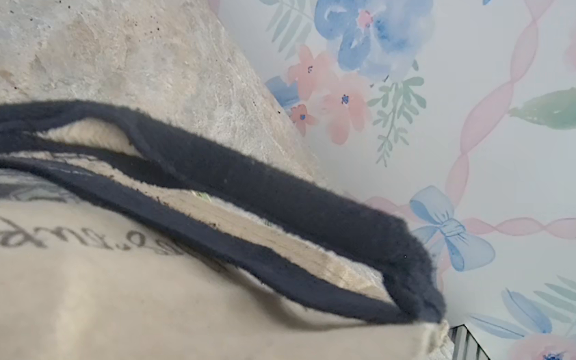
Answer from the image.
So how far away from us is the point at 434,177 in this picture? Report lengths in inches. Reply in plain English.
Seen from the camera, the point at 434,177 lies at a depth of 28.0 inches.
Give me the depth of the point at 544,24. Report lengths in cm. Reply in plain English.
The camera is separated from the point at 544,24 by 61.8 centimetres.
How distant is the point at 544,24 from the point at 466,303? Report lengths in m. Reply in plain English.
The vector from the point at 466,303 to the point at 544,24 has a length of 0.368 metres.
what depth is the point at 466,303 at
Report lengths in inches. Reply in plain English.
The point at 466,303 has a depth from the camera of 29.9 inches.
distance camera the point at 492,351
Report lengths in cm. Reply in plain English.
From where the picture was taken, the point at 492,351 is about 77.4 centimetres away.
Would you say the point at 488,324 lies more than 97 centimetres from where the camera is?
no
